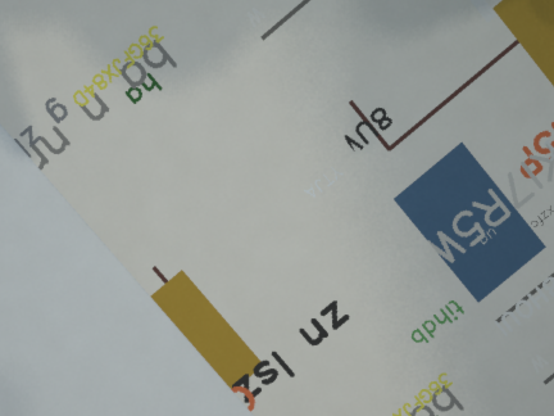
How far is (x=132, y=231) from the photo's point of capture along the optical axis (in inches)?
10.36

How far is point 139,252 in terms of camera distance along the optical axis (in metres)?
0.265

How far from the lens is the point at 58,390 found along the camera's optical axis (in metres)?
0.266

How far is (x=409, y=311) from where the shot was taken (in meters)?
0.286

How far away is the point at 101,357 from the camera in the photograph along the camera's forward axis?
0.267 metres

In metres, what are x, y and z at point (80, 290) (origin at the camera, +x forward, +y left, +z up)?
(0.263, 0.079, -0.033)

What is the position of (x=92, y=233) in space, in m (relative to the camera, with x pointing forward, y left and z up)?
(0.261, 0.073, -0.010)

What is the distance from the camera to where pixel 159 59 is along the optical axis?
257mm

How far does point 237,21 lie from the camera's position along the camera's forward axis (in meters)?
0.260

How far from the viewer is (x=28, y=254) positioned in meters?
0.258

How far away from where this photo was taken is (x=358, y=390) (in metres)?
0.286
